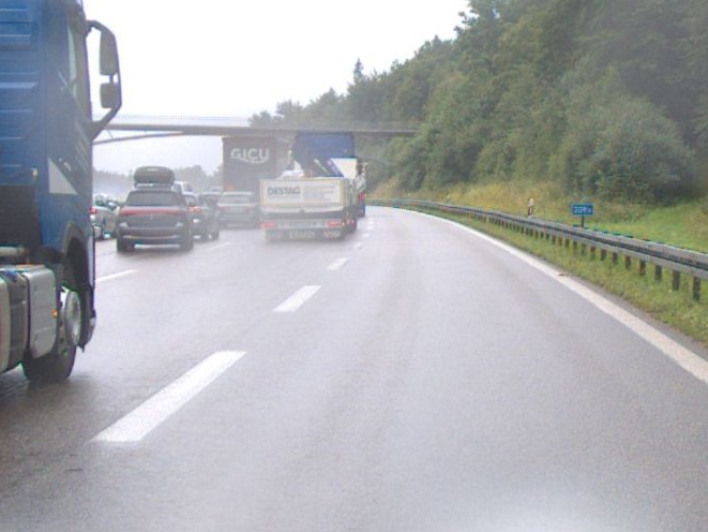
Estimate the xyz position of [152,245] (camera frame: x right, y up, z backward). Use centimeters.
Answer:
(-511, 52, -4482)

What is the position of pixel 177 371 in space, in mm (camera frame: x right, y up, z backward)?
(-1473, -842, -14759)

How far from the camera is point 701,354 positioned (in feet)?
54.2

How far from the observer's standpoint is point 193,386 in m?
13.8

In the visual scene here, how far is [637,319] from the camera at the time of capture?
21002 mm

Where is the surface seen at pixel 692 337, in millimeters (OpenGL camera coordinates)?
(3650, -734, -18500)

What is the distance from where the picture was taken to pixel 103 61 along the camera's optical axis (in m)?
15.1

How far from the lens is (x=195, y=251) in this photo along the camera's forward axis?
5339 centimetres

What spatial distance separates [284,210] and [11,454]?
4426 cm

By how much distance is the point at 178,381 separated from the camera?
14390 millimetres

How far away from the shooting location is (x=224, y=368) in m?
15.3

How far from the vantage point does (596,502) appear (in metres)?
8.67

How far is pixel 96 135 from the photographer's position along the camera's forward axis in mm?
14967
